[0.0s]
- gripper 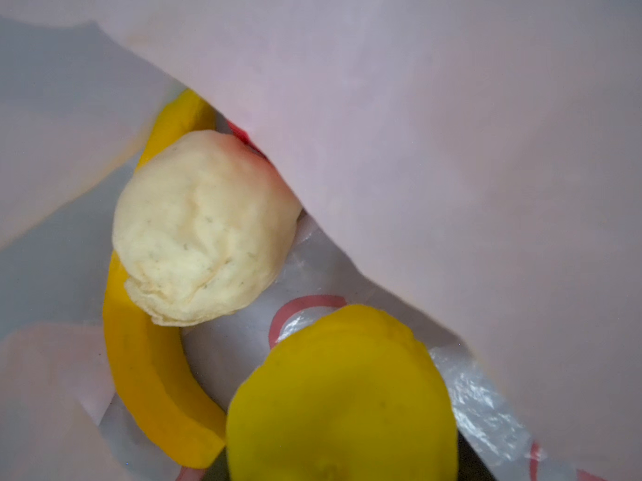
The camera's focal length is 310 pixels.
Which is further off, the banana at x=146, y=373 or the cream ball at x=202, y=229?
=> The banana
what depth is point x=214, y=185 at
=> 11.8 cm
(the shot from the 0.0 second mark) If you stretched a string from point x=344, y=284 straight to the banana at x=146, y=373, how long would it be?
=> 11.2 cm
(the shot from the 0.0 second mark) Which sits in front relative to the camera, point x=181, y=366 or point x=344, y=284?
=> Point x=344, y=284
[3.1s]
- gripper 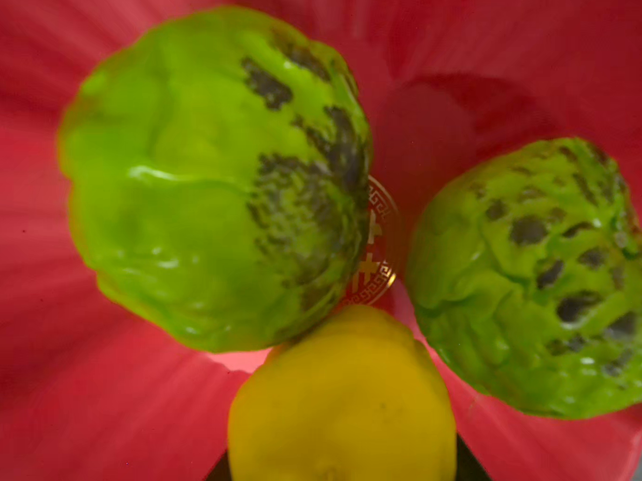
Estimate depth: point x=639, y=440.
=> 9.0 cm
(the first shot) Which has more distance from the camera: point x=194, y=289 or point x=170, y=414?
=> Point x=170, y=414
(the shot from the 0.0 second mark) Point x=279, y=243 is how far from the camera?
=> 13.1 cm
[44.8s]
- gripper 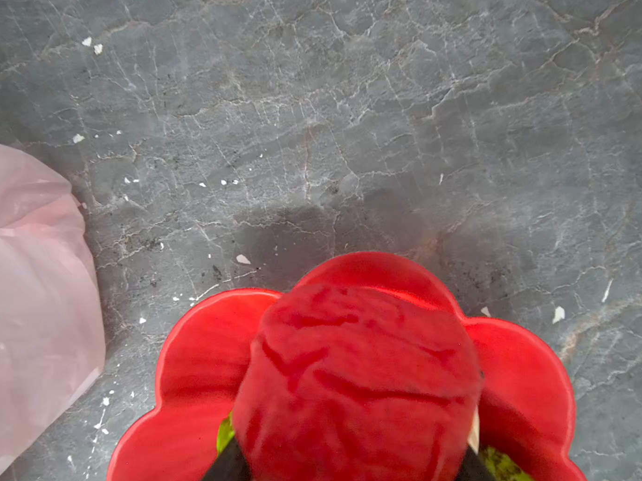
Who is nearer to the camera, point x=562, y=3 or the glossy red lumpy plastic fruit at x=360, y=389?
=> The glossy red lumpy plastic fruit at x=360, y=389
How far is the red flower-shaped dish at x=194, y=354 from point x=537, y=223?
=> 21.5 cm
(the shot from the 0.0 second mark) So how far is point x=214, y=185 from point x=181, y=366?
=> 11.5 cm
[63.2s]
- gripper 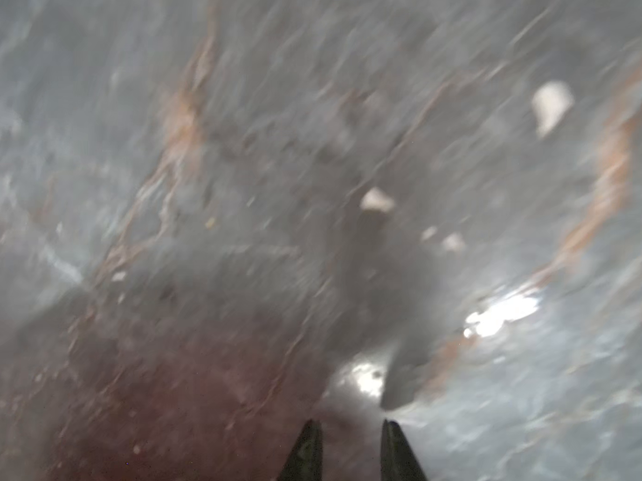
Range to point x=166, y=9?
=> 8.7 cm
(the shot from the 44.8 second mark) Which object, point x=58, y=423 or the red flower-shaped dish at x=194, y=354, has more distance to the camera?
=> Point x=58, y=423
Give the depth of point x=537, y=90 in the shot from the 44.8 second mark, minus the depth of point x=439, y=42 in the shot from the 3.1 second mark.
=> 8.2 cm
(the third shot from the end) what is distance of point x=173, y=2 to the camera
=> 9.6 cm
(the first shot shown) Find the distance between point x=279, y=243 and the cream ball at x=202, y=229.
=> 2.9 cm
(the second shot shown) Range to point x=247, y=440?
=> 6.8 cm
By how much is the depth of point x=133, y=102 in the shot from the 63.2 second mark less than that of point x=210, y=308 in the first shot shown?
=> 2.8 cm
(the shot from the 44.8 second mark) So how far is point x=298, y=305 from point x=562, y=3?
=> 23.1 cm
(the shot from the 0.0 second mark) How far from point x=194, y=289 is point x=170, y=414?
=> 9.0 cm
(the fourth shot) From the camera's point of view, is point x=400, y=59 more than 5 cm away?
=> Yes
